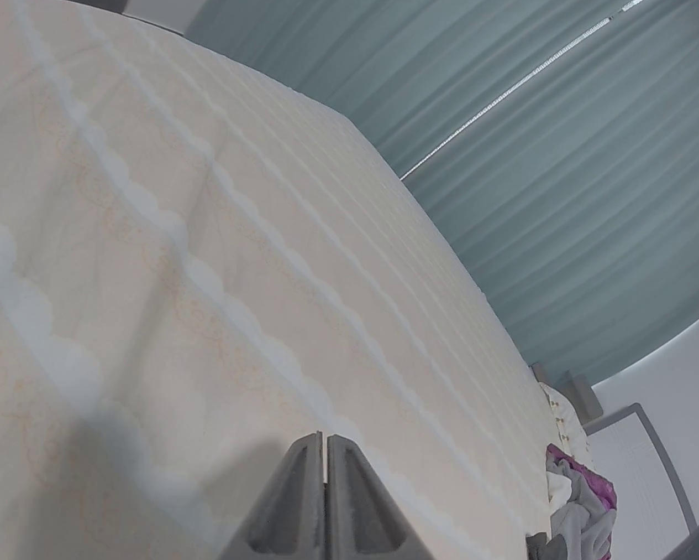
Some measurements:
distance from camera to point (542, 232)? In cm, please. roughly 127.5 centimeters
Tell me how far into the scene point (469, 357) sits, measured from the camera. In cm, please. roughly 42.4 centimeters
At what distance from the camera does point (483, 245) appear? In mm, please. roughly 1381 millimeters
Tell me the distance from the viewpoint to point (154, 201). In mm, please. roughly 128 millimeters
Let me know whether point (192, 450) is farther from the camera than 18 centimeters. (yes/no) no
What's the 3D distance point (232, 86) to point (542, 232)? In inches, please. roughly 57.4 inches
